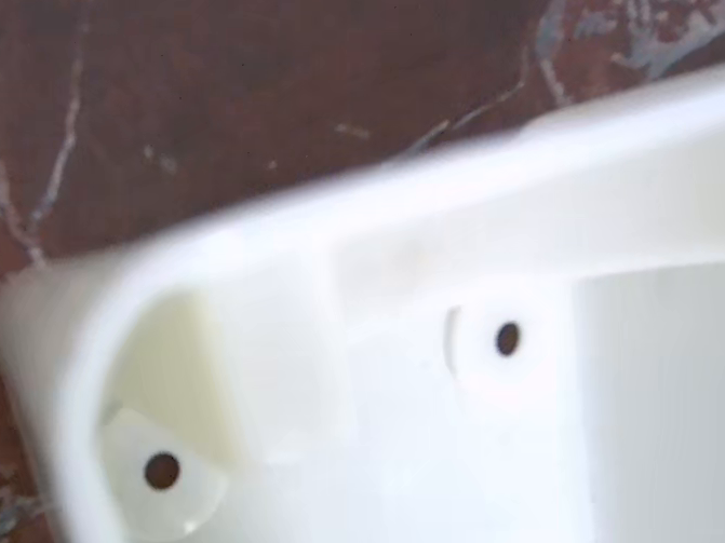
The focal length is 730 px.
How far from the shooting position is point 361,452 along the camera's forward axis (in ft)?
0.35

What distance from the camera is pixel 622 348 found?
0.410 ft

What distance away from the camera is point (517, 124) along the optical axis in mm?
121

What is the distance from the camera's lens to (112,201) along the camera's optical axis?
0.290 feet

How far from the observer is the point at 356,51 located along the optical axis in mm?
106

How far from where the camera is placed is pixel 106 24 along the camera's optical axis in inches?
3.46

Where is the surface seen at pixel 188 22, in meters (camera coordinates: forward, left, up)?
(0.093, 0.022, 0.028)

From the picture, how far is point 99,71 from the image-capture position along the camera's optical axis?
0.09m

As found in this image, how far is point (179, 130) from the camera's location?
0.09m

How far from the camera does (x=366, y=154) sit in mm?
107

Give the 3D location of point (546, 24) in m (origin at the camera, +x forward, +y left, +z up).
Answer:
(0.123, -0.024, 0.032)

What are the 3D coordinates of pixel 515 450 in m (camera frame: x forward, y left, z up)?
(0.122, -0.023, -0.027)
